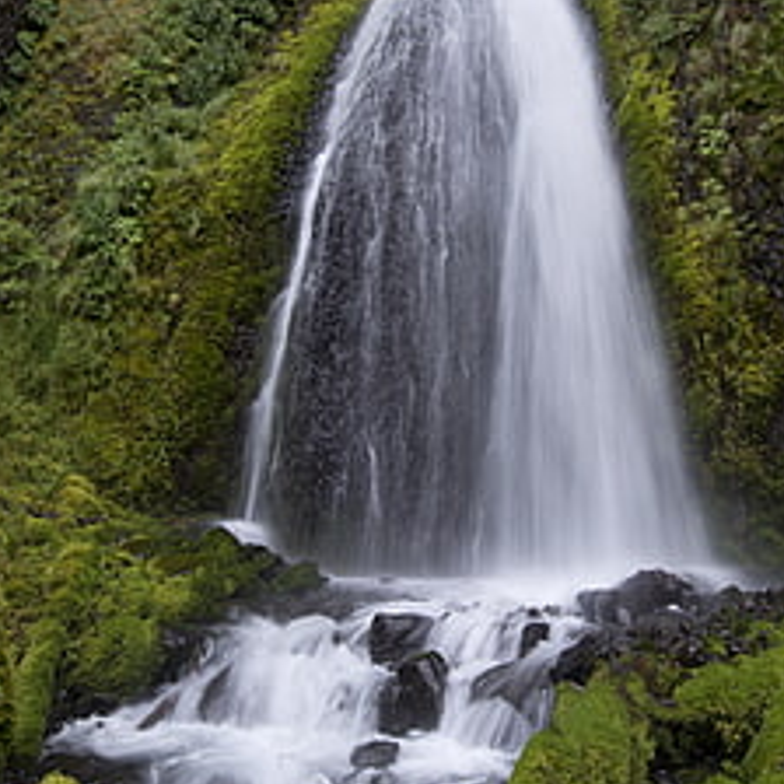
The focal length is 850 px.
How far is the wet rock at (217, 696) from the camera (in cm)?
538.7
